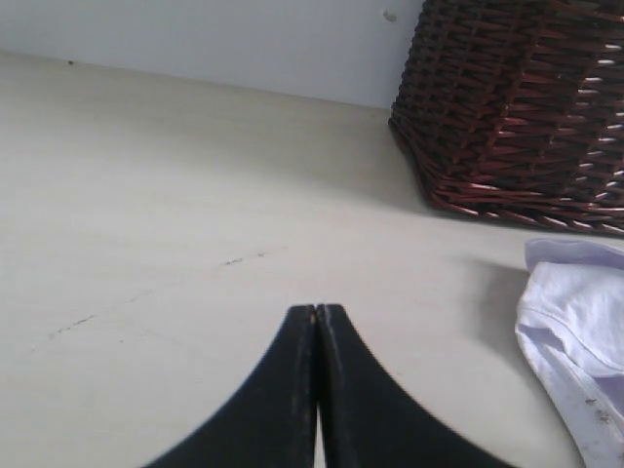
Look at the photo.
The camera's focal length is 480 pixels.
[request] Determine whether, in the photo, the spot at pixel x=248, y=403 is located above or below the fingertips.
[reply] below
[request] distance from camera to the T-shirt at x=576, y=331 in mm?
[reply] 362
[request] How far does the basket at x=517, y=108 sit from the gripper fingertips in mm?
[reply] 370
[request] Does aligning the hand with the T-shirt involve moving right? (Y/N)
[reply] Y
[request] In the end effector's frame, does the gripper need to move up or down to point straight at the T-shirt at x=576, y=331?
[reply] down
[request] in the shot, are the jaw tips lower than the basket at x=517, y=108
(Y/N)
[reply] Y
